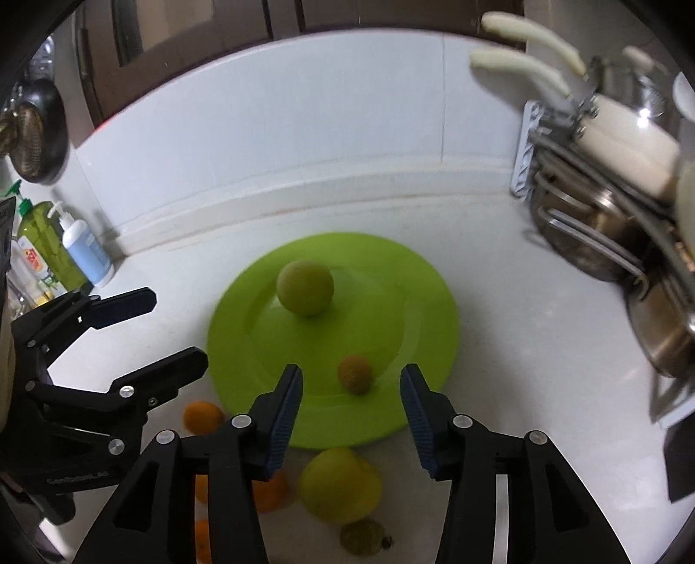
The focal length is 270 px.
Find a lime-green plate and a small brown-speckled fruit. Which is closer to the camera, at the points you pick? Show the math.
Lime-green plate: at (392, 312), depth ≈ 23.4 cm
Small brown-speckled fruit: at (355, 376), depth ≈ 17.9 cm
Compare the depths: 17.9 < 23.4
Closer: small brown-speckled fruit
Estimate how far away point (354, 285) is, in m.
0.26
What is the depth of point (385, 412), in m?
0.17
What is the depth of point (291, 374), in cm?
10.8
